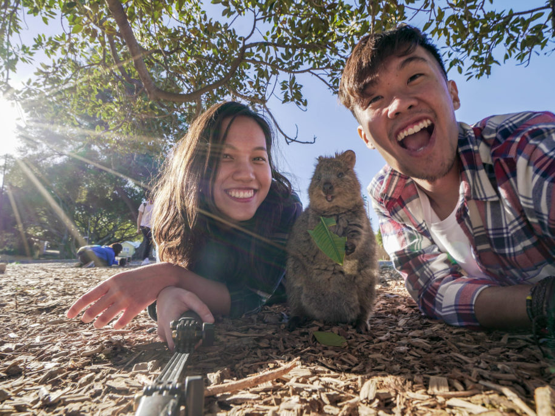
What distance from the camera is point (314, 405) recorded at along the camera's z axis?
1.45 m

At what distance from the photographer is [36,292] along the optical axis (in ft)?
16.0

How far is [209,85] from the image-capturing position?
513cm

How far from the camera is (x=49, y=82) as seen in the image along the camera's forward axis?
6133 millimetres

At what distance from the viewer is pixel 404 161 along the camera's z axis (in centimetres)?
245

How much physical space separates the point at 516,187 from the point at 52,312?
4.81m

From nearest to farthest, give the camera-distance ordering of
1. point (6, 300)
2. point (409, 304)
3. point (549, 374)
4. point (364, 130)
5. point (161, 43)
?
point (549, 374) < point (364, 130) < point (409, 304) < point (6, 300) < point (161, 43)

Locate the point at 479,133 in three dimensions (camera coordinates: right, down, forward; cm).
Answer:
(160, -59, 237)

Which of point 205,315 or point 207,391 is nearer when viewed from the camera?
point 207,391

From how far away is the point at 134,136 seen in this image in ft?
24.2

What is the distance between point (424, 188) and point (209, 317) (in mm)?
2115

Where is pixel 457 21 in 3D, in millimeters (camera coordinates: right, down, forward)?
(2302, -2392, 3840)

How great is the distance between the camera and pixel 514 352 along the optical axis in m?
1.82

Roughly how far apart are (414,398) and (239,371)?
1.00 m

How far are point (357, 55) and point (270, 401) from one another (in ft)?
8.87

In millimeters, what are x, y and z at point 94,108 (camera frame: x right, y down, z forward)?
(-4121, -2242, 7025)

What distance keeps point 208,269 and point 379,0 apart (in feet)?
11.4

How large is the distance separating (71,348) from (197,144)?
1.96 m

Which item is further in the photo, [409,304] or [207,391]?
[409,304]

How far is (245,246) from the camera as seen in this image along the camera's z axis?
10.1 feet

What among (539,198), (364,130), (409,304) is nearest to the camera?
(539,198)

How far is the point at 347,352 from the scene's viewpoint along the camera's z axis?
2.12 m
